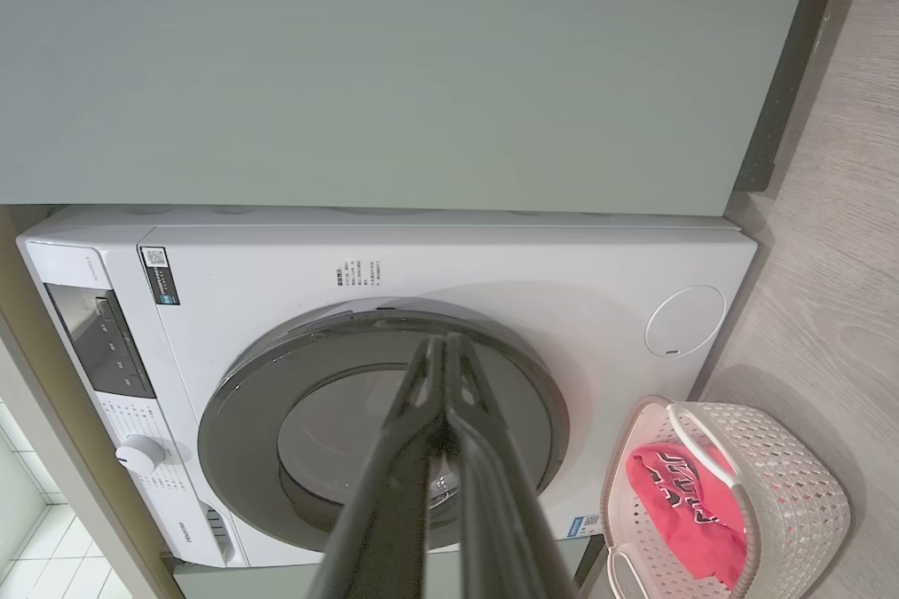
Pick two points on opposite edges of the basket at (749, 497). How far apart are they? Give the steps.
Real size ~ 31.0 cm
Opposite edges: (603, 497), (847, 497)
Size in pixels = 847 - 603 = 244 px
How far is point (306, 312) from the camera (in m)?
0.497
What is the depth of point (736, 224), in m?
0.554
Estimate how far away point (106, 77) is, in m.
0.367
